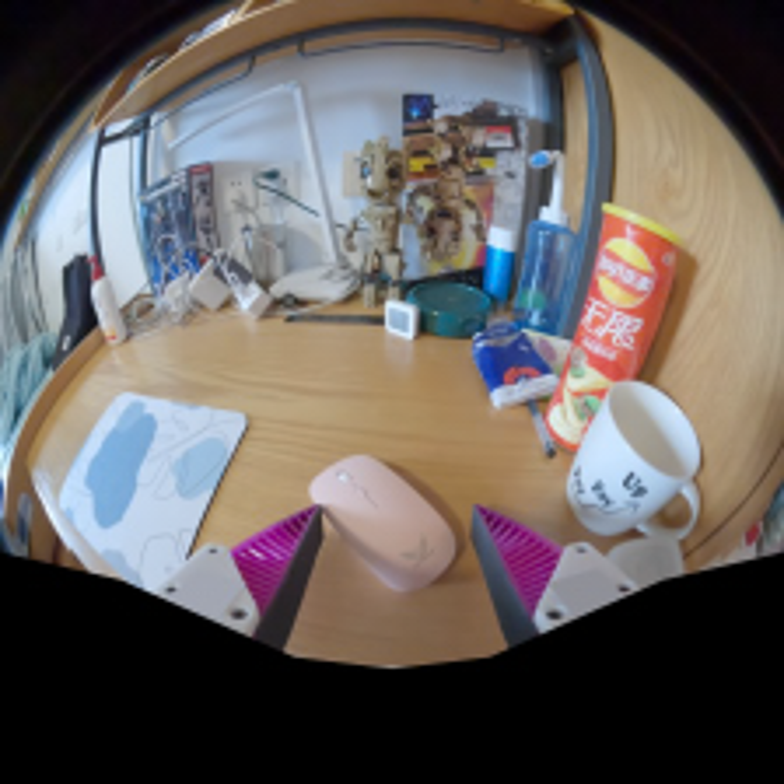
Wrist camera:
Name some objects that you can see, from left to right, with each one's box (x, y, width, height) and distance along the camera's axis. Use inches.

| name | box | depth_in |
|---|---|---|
| pink computer mouse | [308, 455, 147, 137] | 7.2 |
| beige robot figure | [343, 136, 63, 172] | 12.9 |
| small white digital clock | [385, 301, 35, 39] | 15.1 |
| green round container | [406, 280, 88, 60] | 15.7 |
| blue snack packet | [472, 322, 88, 88] | 12.5 |
| blue bottle with white cap | [483, 224, 35, 80] | 15.4 |
| blue bottle with white cap | [511, 150, 63, 186] | 13.7 |
| red chip canister | [546, 203, 136, 249] | 5.4 |
| white mug | [567, 382, 133, 157] | 7.6 |

